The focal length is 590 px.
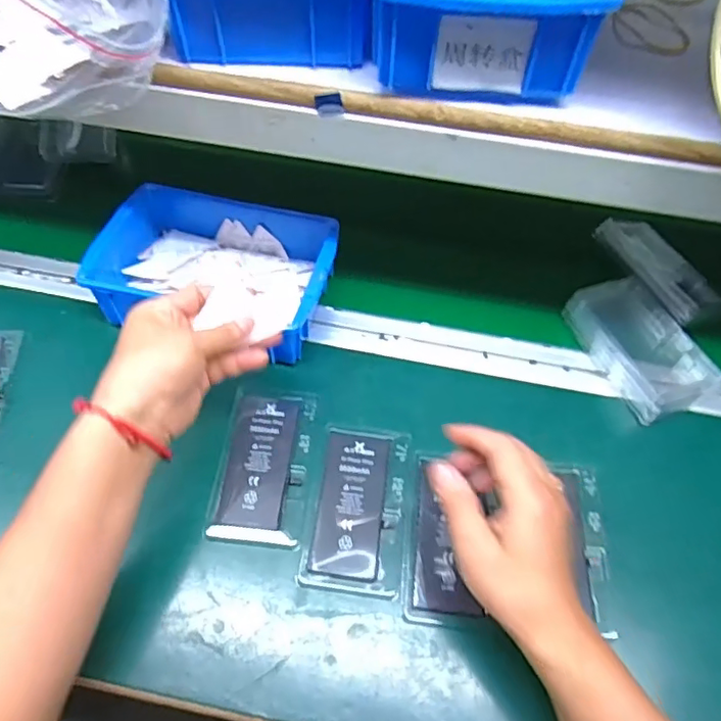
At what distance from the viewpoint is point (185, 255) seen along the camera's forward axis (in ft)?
1.844

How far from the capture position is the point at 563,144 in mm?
375

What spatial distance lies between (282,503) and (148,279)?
0.794ft

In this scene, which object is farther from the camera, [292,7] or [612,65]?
[612,65]

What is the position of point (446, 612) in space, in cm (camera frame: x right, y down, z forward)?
(6.2, 18.0, 42.1)

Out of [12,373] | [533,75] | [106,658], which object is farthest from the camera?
[12,373]

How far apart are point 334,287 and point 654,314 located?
0.990 feet

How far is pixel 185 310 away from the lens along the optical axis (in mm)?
408

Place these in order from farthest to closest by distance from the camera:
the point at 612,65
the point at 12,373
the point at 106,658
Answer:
the point at 12,373
the point at 612,65
the point at 106,658

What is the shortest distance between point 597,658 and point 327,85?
379mm

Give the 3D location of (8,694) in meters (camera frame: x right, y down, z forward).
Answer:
(-0.188, 0.178, 0.314)

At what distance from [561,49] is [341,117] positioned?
0.456ft

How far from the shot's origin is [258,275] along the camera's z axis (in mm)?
542

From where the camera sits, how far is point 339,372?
52.8 cm

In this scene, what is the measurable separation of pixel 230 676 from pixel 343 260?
0.582 metres

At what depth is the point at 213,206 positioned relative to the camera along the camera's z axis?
57.1 cm

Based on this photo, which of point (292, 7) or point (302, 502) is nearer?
point (292, 7)

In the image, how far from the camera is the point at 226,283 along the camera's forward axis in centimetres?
53.6

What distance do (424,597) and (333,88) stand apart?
1.167 ft

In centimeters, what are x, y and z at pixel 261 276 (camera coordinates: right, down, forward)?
(-9.0, -7.7, 53.9)

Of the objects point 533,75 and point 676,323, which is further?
point 676,323

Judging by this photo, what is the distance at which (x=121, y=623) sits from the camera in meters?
0.411

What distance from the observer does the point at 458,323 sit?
60.1 centimetres
